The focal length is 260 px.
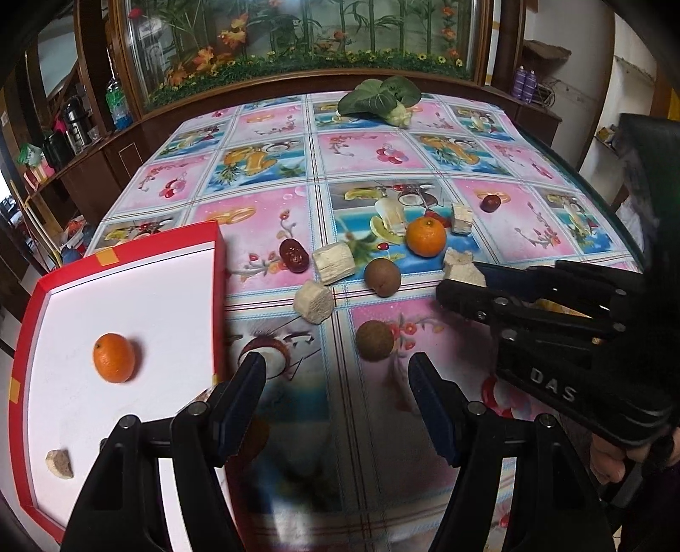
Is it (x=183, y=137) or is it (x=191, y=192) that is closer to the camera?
(x=191, y=192)

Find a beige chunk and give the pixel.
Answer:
(59,463)

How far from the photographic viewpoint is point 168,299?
0.564ft

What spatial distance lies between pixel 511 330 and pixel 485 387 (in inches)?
2.93

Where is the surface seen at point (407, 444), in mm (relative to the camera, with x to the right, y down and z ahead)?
(38, 86, 121)

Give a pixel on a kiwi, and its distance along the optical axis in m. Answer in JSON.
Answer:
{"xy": [374, 339], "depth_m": 0.142}

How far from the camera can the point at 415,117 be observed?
15.81 inches

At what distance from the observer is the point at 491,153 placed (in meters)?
0.33

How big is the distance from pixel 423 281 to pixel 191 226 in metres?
0.18

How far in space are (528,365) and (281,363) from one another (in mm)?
131

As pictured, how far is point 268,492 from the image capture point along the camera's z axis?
10.6cm

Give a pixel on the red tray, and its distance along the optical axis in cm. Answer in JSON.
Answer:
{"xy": [219, 297], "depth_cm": 16.0}

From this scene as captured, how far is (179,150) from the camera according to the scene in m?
0.35

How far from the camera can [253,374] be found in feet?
0.32

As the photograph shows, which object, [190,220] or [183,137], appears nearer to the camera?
[190,220]

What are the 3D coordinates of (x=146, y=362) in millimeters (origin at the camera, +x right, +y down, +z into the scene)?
(-132, 52, 141)

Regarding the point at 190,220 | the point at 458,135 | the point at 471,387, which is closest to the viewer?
the point at 471,387

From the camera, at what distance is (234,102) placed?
0.92 meters

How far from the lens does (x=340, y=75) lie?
2.964ft

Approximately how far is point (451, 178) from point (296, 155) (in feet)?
0.64
